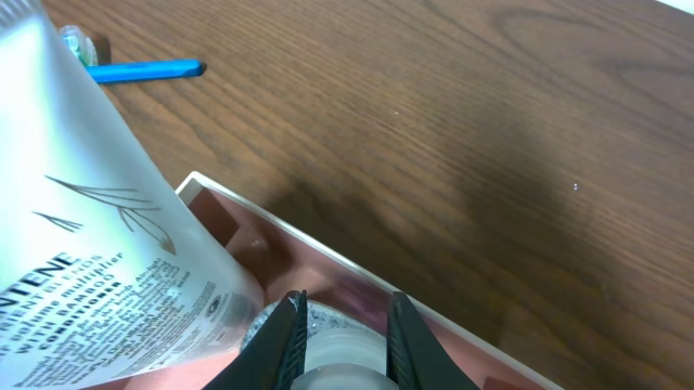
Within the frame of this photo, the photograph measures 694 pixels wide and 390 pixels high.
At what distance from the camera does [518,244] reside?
0.25 meters

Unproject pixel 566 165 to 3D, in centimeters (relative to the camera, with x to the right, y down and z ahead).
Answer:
(17.4, -2.2, 27.2)

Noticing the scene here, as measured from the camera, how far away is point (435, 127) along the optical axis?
279mm

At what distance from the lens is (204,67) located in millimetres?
289

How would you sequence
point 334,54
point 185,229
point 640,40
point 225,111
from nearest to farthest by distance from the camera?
point 185,229
point 225,111
point 334,54
point 640,40

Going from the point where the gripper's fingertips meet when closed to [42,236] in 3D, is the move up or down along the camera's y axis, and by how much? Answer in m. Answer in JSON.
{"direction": "up", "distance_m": 0.028}

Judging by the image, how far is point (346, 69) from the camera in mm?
295

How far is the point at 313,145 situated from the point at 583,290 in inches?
8.50

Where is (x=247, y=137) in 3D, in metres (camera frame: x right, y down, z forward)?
(-0.073, -0.043, 0.269)

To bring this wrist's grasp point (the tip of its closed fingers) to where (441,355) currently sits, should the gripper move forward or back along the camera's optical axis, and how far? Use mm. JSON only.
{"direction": "back", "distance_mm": 28}

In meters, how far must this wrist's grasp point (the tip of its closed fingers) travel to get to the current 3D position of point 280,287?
0.14

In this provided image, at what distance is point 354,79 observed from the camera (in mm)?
292

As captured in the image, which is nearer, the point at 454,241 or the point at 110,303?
the point at 110,303

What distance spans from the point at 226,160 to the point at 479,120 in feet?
0.66

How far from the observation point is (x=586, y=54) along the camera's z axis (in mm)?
312

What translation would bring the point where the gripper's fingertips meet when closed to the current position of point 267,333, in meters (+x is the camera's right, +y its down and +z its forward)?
(-0.016, -0.006, -0.022)

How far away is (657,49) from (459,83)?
0.19 m

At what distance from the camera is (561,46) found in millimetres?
314

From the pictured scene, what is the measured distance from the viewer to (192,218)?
4.06 inches

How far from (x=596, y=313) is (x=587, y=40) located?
24.1 cm

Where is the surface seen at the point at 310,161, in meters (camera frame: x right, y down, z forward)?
(-0.025, -0.024, 0.264)

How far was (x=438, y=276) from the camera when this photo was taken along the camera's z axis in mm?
238

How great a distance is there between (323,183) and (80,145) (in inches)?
8.07

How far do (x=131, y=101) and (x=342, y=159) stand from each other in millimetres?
172

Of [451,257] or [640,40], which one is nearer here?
[451,257]

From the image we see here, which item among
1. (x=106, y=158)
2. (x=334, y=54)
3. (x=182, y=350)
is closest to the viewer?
(x=106, y=158)

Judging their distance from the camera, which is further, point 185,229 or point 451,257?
point 451,257
